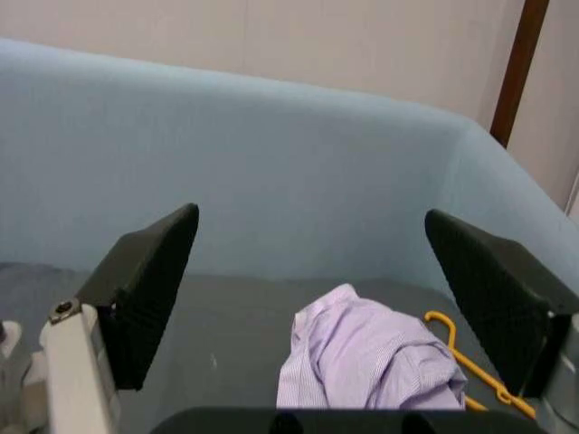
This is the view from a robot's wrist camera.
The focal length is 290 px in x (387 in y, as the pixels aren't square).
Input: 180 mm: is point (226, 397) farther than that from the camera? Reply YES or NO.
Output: YES.
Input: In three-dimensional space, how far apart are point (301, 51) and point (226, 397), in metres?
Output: Around 0.617 m.
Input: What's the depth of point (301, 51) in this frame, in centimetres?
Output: Around 74.1 cm.
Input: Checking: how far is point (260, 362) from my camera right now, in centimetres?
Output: Around 47.1 cm.
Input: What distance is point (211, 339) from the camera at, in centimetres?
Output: Around 49.7 cm.
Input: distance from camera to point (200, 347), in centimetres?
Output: Around 47.9 cm.
